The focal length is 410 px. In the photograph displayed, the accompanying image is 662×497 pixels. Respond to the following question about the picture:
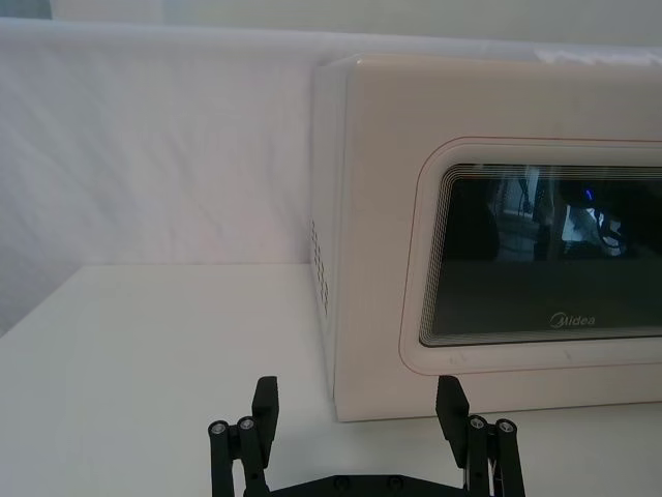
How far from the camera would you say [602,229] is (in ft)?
0.86

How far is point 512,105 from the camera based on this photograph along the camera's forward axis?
0.705 ft

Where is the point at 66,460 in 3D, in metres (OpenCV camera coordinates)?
(-0.185, 0.146, 0.280)

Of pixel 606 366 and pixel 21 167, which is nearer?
pixel 606 366

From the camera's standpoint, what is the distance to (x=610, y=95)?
0.718 feet

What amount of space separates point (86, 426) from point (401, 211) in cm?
28.2

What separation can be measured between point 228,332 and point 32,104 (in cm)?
34.4

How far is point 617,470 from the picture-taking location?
27.7 centimetres

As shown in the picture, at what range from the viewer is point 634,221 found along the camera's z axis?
262mm

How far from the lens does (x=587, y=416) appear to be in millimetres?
318

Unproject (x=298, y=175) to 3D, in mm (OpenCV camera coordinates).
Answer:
(-47, -94, 532)

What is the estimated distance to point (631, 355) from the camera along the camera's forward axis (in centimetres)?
29.8

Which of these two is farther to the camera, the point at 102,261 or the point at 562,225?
the point at 102,261

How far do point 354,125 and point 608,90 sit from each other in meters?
0.14

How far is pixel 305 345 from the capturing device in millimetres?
413

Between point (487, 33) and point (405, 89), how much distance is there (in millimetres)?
497

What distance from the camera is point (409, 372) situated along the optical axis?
0.929 feet

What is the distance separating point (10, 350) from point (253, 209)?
295 mm

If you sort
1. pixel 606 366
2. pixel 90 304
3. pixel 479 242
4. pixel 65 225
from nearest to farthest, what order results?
pixel 479 242 → pixel 606 366 → pixel 90 304 → pixel 65 225

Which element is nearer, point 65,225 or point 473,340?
point 473,340

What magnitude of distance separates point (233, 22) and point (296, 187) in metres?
0.24

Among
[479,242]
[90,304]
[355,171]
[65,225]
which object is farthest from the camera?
[65,225]

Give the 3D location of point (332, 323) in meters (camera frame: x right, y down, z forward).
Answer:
(-0.002, 0.053, 0.292)
